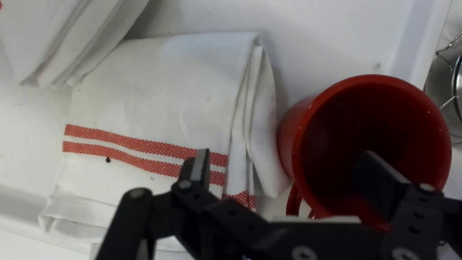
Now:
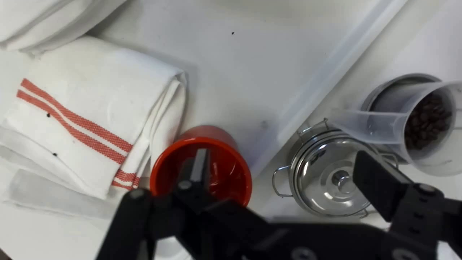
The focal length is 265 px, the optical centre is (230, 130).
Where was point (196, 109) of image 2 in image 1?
[286, 83]
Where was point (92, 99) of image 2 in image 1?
[157, 114]
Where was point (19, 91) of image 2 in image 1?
[65, 144]
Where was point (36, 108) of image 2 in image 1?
[91, 157]
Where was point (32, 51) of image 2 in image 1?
[68, 81]
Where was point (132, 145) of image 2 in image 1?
[227, 155]
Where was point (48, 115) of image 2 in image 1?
[108, 160]
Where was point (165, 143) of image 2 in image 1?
[268, 138]
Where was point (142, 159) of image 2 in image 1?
[246, 169]
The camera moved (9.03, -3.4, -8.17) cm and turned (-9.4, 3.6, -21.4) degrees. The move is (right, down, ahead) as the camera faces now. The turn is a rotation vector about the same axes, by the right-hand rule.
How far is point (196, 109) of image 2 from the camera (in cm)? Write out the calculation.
Match in image 1: (286, 83)
Lens distortion: small
Without the rotation = (286, 83) rotated by (9.4, -3.6, 21.4) degrees = (293, 60)
Shift in x = 293 - 196 = 97 px
Pixels from centre = 293 - 230 = 63 px
Depth = (focal length × move right - pixels from centre × move ahead) / shift = (265 × 9.03 - 63 × (-8.17)) / 97 = (2392.95 - (-514.71)) / 97 = 2907.66 / 97 = 30.0 cm
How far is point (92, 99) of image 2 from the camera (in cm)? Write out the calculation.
Match in image 1: (157, 114)
Lens distortion: small
Without the rotation = (157, 114) rotated by (9.4, -3.6, 21.4) degrees = (156, 39)
Shift in x = 156 - 92 = 64 px
Pixels from centre = 156 - 230 = -74 px
Depth = (focal length × move right - pixels from centre × move ahead) / shift = (265 × 9.03 - (-74) × (-8.17)) / 64 = (2392.95 - 604.58) / 64 = 1788.37 / 64 = 27.9 cm
